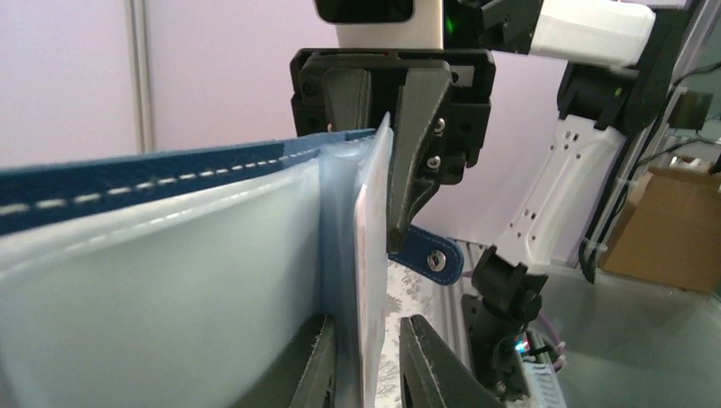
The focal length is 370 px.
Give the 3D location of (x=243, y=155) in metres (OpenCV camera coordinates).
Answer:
(-0.022, -0.009, 0.068)

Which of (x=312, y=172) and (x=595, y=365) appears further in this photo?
(x=595, y=365)

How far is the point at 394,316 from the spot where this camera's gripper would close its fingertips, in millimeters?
503

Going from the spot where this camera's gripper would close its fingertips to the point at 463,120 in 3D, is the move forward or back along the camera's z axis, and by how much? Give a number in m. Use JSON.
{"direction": "forward", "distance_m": 0.095}

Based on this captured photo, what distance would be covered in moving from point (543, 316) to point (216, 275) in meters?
0.670

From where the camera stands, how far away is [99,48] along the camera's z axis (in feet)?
2.240

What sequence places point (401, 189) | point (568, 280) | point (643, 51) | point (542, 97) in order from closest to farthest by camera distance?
point (401, 189), point (643, 51), point (542, 97), point (568, 280)

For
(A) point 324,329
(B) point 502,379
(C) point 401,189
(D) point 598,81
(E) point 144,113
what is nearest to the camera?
(A) point 324,329

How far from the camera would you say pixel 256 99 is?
2.563 feet

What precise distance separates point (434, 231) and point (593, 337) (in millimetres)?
360

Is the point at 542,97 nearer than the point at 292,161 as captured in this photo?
No

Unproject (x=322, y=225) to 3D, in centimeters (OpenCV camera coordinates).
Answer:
(-0.9, 0.5, 8.8)

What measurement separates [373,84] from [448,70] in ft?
0.113

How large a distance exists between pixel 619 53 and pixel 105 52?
83.0 centimetres

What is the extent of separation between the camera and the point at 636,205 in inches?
28.98

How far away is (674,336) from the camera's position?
0.642m

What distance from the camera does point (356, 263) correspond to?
8.6 centimetres

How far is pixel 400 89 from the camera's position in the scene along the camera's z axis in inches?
6.33

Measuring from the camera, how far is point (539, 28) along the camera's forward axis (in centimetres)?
28.8

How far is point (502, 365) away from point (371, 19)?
0.486m

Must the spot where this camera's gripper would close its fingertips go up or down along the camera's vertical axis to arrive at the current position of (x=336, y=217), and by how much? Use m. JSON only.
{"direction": "up", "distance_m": 0.031}

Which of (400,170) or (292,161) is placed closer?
(292,161)

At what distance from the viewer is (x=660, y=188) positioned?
0.716m

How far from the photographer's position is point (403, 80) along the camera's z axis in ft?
0.555

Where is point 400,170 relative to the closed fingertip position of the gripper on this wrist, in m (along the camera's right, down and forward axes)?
(0.013, -0.047, 0.045)

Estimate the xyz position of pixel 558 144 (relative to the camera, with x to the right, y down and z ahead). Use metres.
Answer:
(0.233, -0.069, 0.434)

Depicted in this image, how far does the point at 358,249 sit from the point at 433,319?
0.542 m
